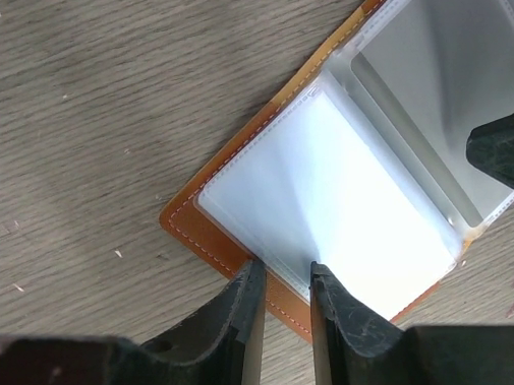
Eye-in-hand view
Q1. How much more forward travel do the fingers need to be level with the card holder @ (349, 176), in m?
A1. Something like 0.022 meters.

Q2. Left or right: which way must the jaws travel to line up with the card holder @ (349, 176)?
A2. Pretty sure it's right.

